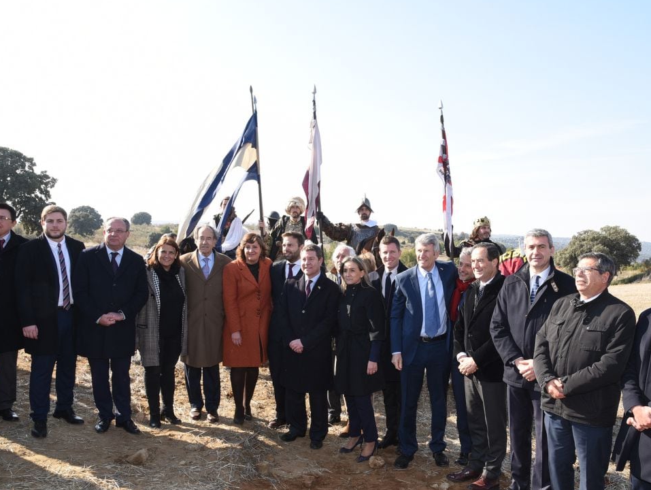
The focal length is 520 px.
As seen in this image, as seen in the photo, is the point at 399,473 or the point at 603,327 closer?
the point at 603,327

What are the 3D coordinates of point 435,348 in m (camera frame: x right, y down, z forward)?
(1.08, 1.02, 5.07)

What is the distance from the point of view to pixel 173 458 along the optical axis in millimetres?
5168

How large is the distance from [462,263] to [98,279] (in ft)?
12.5

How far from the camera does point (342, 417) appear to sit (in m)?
6.82

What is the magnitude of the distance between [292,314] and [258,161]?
10.6 feet

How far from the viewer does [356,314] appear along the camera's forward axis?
5290 millimetres

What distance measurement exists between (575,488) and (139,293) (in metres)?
4.79

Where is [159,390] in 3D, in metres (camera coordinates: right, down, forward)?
(-1.96, 1.72, 6.14)

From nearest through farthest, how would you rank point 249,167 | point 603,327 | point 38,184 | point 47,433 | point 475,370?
point 603,327 → point 475,370 → point 47,433 → point 249,167 → point 38,184

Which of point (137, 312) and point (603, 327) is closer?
point (603, 327)

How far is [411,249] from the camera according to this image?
25.8 m

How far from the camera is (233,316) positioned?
19.7 feet

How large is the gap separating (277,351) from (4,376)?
3038 millimetres

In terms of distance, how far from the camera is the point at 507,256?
6463 mm

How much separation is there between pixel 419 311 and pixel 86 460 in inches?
139

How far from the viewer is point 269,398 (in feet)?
24.9

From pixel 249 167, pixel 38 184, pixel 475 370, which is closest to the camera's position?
pixel 475 370

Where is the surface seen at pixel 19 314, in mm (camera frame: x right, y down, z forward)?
(-3266, 747, 5597)

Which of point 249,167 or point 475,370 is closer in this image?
point 475,370

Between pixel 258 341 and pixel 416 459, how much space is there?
217cm

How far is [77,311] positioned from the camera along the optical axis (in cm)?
570

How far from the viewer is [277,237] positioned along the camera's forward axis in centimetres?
878
